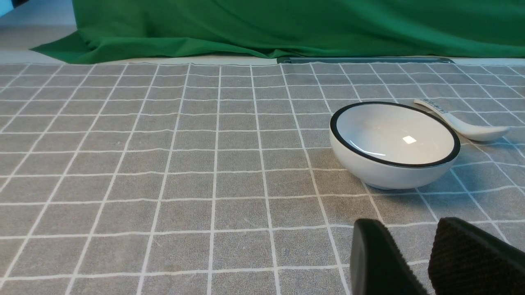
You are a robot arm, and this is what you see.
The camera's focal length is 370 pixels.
Would the black-rimmed bowl go between two walls 4.8 cm apart?

No

How far is the printed spoon at pixel x=463, y=123 to the black-rimmed bowl at pixel x=393, y=144 in centimeters?

13.6 cm

How far does the camera sit from the black-rimmed bowl in centimeters?

36.7 cm

Can you tell how far the printed spoon is from the camera in centimeters?

44.4 cm

